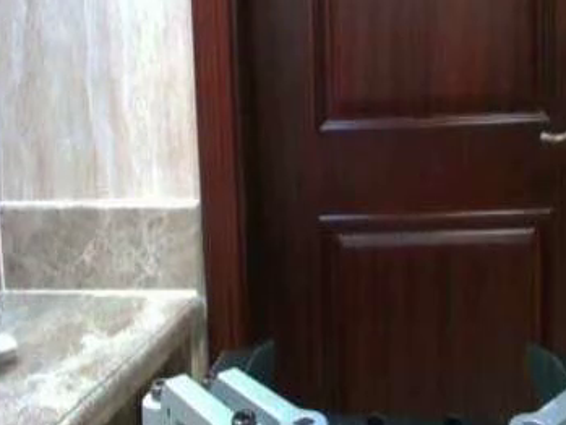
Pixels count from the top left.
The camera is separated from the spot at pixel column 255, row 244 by 0.970 metres.
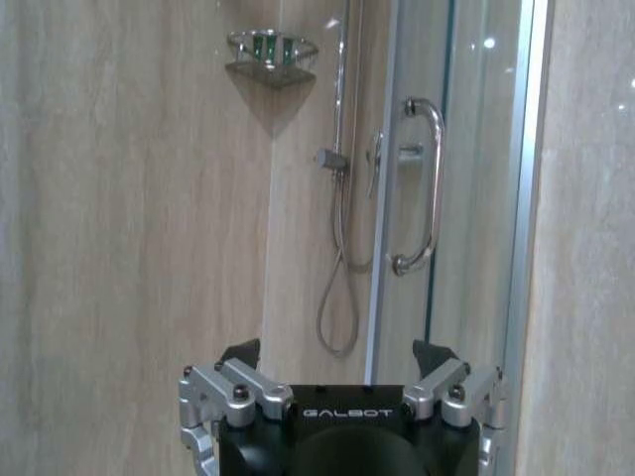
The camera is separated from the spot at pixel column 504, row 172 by 0.620 metres.
